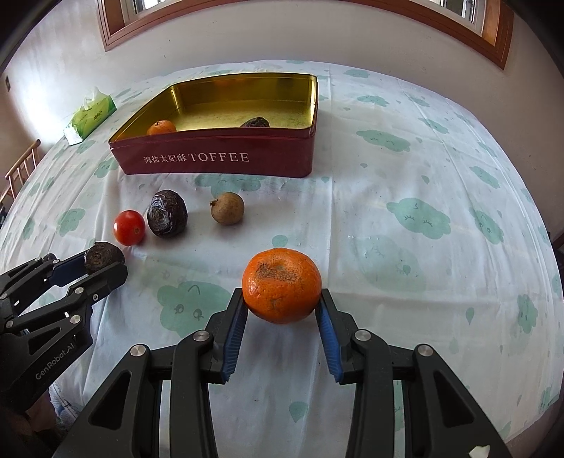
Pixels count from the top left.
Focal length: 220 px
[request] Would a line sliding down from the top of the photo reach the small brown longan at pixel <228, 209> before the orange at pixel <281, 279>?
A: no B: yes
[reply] B
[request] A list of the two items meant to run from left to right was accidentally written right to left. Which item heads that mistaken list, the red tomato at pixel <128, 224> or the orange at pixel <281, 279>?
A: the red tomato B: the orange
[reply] B
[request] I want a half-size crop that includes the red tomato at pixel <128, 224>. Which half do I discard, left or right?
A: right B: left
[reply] A
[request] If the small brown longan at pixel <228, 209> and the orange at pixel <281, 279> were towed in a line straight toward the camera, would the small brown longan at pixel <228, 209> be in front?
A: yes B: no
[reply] B
